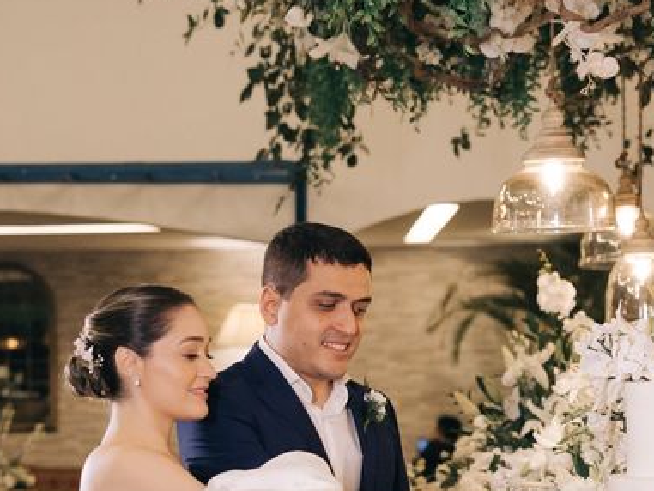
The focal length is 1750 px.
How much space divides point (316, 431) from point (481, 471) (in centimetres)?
146

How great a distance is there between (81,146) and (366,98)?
518 centimetres

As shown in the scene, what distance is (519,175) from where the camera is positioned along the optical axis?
421 cm

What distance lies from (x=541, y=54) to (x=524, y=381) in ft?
3.66

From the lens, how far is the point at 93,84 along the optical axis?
31.4 ft

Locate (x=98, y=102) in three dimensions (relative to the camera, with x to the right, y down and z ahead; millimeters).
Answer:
(-1251, -786, 9608)

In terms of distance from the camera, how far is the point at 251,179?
31.9 ft

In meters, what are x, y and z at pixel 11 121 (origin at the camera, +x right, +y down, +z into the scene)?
(-1.72, -0.68, 9.57)

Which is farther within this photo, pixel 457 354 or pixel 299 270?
pixel 457 354

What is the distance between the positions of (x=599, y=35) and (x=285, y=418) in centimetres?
110

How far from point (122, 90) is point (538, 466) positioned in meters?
6.12

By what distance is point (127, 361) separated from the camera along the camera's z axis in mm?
3488

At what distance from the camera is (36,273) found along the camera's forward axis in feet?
48.5

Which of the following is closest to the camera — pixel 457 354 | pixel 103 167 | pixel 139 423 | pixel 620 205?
pixel 139 423

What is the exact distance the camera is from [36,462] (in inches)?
579

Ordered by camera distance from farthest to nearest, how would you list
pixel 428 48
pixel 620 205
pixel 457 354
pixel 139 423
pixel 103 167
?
1. pixel 457 354
2. pixel 103 167
3. pixel 620 205
4. pixel 428 48
5. pixel 139 423

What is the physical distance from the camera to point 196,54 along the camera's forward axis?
9.65 m

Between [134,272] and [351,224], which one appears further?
[134,272]

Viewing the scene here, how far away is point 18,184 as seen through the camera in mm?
9646

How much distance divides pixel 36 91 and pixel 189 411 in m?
6.37

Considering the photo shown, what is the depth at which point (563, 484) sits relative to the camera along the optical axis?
344cm

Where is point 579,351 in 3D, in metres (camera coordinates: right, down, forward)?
(0.42, 0.18, 2.91)

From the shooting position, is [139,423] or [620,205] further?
[620,205]
